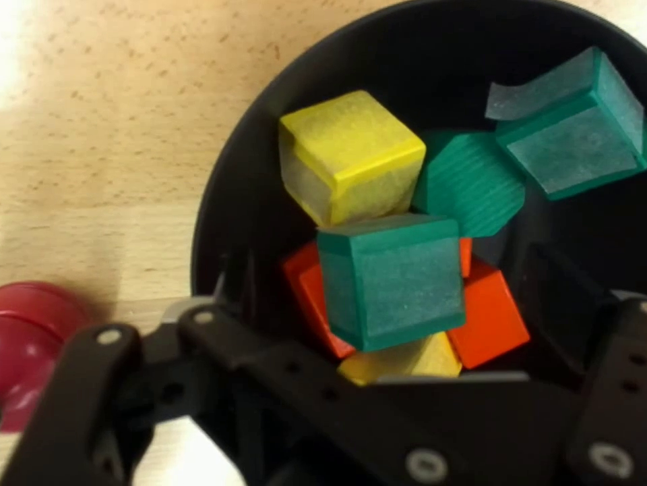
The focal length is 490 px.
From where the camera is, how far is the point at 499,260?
225 millimetres

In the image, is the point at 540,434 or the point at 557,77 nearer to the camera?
the point at 540,434

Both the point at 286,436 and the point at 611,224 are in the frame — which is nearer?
the point at 286,436

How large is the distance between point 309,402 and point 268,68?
15.6cm

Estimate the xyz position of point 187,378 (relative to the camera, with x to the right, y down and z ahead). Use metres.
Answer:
(-0.029, 0.029, 0.106)

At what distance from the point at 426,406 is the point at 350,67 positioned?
0.111 m

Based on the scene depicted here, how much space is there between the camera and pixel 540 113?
0.495 feet

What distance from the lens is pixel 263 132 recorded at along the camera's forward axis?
160 millimetres

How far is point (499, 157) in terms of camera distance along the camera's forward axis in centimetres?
17.2

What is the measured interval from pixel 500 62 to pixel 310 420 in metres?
0.137

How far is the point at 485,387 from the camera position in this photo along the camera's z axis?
91mm

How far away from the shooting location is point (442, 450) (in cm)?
6.9

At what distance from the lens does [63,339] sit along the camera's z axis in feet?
0.598

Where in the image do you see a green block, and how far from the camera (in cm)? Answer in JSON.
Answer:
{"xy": [410, 290], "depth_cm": 15.8}

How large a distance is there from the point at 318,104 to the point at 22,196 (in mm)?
133

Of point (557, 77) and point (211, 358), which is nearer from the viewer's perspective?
point (211, 358)

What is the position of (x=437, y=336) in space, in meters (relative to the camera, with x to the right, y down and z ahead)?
(0.042, 0.035, 0.183)

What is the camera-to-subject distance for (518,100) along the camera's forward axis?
0.161 m
